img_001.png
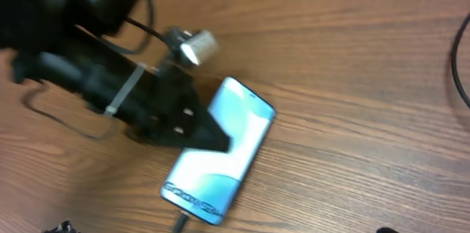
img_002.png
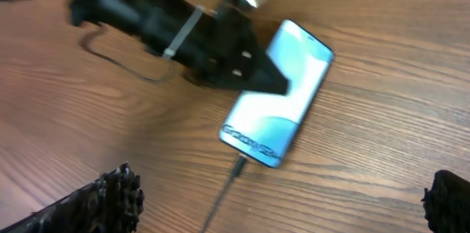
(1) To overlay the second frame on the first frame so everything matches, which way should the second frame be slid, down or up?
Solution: down
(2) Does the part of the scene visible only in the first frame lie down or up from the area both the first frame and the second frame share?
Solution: up
